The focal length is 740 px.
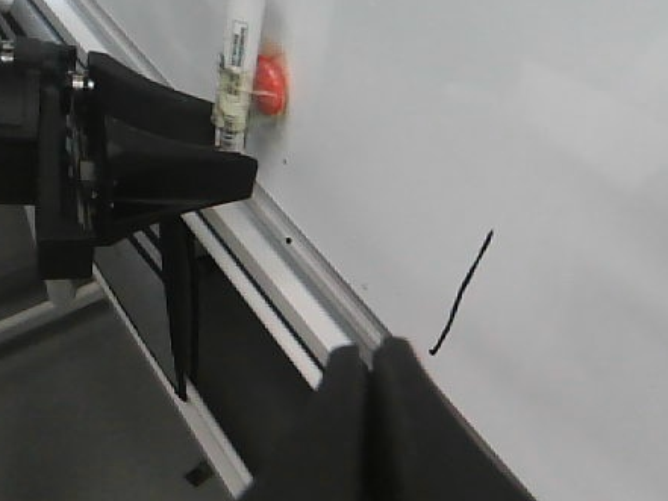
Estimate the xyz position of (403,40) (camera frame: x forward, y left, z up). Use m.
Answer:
(0.257, -0.025, 0.074)

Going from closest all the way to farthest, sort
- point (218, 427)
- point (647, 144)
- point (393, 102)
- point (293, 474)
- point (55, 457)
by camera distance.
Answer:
point (293, 474) < point (647, 144) < point (393, 102) < point (218, 427) < point (55, 457)

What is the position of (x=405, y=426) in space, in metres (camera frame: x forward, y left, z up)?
(0.087, -0.008, -0.020)

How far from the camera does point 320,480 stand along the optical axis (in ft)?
0.253

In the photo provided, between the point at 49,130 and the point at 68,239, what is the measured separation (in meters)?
0.050

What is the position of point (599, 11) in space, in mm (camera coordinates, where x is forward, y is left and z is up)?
(189, -70, 63)

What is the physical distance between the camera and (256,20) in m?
0.309

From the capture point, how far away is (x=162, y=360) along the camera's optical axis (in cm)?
76.6

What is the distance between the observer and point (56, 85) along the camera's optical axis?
1.031ft

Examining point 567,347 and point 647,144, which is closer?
point 647,144

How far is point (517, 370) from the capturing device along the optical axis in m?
0.275

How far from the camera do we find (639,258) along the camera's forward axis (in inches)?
8.20

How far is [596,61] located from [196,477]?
1.145m

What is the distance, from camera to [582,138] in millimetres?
209

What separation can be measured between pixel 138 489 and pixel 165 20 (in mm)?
949

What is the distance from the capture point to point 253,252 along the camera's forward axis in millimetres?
440

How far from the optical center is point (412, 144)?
275mm

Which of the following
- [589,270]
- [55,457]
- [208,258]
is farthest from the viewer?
[55,457]

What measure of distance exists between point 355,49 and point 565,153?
102 millimetres

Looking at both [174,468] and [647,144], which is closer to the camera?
[647,144]

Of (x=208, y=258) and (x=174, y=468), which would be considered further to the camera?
(x=174, y=468)

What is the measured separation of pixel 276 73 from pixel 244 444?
0.455 metres

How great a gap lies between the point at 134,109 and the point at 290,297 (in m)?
0.137
